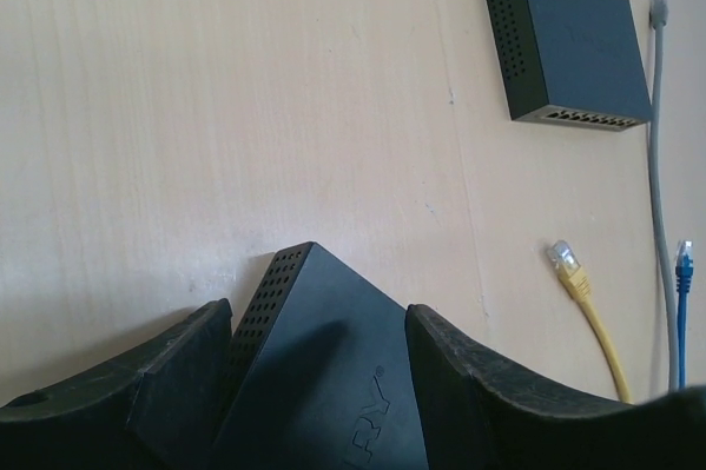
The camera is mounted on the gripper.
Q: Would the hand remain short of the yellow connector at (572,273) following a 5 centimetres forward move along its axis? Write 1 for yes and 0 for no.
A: 1
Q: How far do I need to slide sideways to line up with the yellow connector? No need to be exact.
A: Right 15 centimetres
